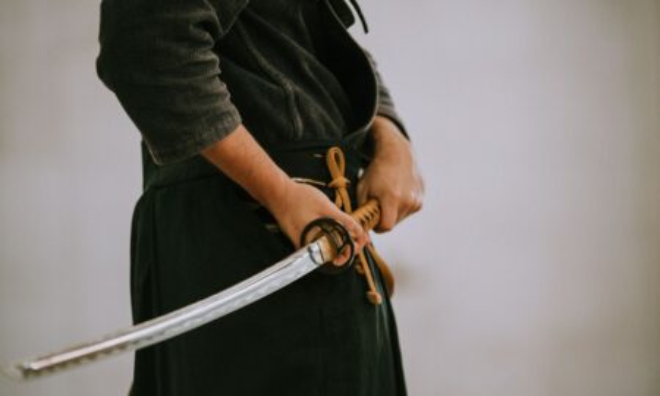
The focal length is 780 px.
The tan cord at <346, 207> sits 128.2 centimetres from the camera.
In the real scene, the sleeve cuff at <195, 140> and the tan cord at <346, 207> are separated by 31.1 centimetres, point to point.
